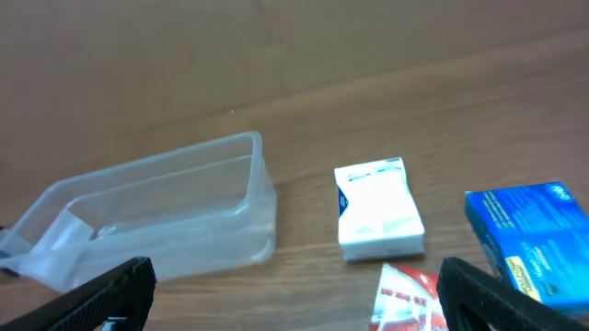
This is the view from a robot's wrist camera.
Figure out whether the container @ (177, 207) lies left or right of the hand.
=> Left
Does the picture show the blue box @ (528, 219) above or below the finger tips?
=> Above
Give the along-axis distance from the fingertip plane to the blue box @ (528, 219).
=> 14 cm
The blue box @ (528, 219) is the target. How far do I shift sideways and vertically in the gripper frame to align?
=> 20 cm to the right; 8 cm down
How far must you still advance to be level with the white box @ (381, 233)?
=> 16 cm
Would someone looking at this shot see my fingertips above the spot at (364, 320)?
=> Yes
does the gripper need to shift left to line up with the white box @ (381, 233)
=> No
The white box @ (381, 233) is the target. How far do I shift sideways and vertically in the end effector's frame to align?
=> 8 cm to the right; 10 cm down
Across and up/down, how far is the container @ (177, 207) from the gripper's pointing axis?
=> 18 cm to the left; 18 cm down
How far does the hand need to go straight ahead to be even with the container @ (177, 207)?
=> 31 cm
